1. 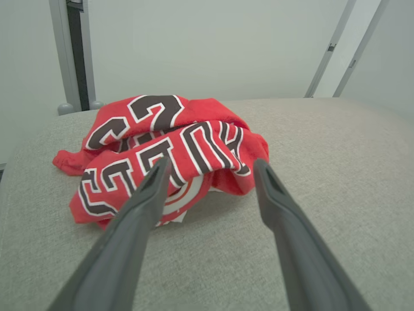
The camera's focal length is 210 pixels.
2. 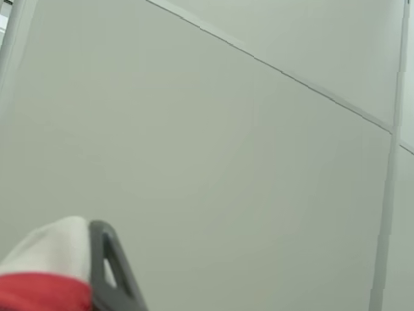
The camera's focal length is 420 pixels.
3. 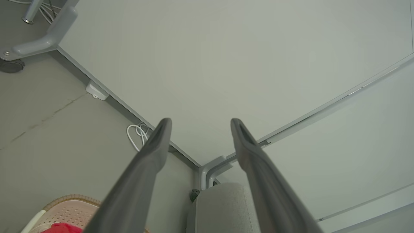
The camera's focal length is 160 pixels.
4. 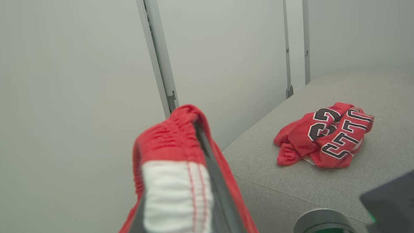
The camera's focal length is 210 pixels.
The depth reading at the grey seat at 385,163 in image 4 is 16.4 inches.
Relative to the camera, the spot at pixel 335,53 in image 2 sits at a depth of 43.2 inches.
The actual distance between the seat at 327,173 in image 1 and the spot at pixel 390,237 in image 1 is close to 4.1 inches.
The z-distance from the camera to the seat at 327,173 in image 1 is 11.6 inches.
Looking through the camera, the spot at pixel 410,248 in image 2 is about 47.5 inches away.
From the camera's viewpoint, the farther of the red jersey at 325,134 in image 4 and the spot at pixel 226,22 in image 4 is the spot at pixel 226,22 in image 4.
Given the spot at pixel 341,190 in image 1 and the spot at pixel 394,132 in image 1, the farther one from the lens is the spot at pixel 394,132 in image 1.
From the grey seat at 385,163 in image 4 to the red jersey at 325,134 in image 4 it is 4.6 inches.
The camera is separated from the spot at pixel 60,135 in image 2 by 25.1 inches.
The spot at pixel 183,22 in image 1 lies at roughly 23.8 inches from the camera.
